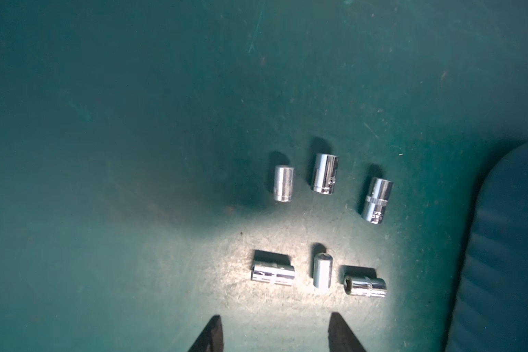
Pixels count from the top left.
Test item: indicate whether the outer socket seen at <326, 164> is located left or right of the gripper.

right

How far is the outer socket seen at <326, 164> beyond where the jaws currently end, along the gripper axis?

5.4cm

